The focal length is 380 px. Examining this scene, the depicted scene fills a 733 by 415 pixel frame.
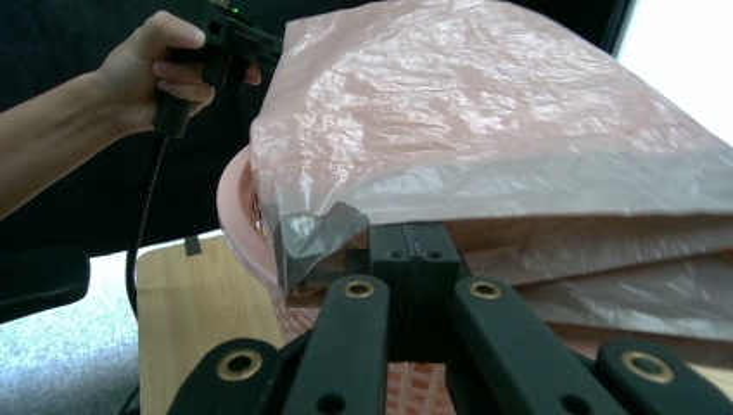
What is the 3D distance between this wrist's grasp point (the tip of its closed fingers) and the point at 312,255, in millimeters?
30

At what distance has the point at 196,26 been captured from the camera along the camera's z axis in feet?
0.859

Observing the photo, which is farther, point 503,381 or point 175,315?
point 175,315

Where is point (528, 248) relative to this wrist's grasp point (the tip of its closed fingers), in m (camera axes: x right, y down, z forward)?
(0.040, 0.006, 0.000)

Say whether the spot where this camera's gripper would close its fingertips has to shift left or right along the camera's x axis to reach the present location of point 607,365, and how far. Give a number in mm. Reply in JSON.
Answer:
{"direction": "right", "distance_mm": 26}

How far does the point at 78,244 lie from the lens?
45.58 inches

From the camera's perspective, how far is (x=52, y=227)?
1105 millimetres

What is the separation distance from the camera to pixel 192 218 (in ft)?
4.184

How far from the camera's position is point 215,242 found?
0.584 meters

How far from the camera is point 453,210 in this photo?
0.316 feet

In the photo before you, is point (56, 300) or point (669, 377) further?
point (56, 300)

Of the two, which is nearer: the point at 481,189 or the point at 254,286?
the point at 481,189

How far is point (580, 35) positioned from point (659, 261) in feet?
4.674

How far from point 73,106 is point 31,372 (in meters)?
1.237

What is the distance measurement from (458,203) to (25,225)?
4.600 ft

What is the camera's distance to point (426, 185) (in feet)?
0.333

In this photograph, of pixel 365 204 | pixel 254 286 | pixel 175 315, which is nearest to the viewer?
pixel 365 204

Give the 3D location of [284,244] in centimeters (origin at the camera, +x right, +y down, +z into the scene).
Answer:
(-2.1, 1.0, 9.5)

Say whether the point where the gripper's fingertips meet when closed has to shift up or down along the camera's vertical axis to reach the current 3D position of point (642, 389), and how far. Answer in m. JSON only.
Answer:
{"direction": "down", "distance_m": 0.017}

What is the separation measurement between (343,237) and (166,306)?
46.1 centimetres

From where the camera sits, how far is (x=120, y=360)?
1.146 m

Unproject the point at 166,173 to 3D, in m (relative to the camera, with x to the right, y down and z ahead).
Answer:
(-0.622, -0.104, 1.172)

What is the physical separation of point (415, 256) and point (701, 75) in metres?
1.809

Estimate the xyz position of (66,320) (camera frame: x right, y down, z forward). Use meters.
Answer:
(-1.005, 0.383, 1.253)

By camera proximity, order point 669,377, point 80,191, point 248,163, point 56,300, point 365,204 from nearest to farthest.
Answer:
point 669,377 → point 365,204 → point 248,163 → point 56,300 → point 80,191

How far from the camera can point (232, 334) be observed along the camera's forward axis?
17.03 inches

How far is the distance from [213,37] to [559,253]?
260 millimetres
